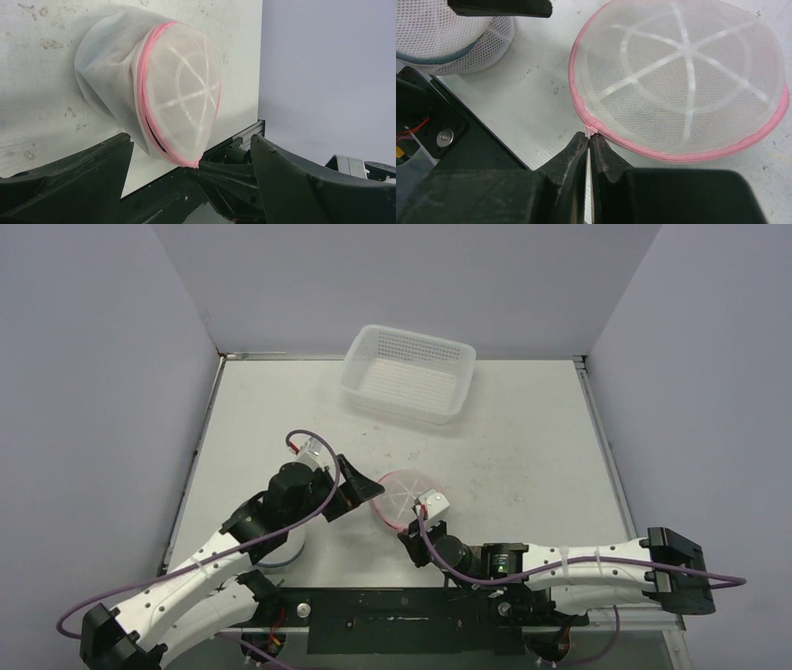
spatial distance point x=305, y=92 to the bag seen at x=182, y=98 (cm) = 63
camera depth of the bag seen at x=182, y=98 (cm) = 20
nearer item, point x=80, y=193 vs point x=60, y=18 = point x=80, y=193
distance from point x=370, y=44 to point x=161, y=101 (cm) = 68
point x=105, y=130 distance to camera (cm) = 28
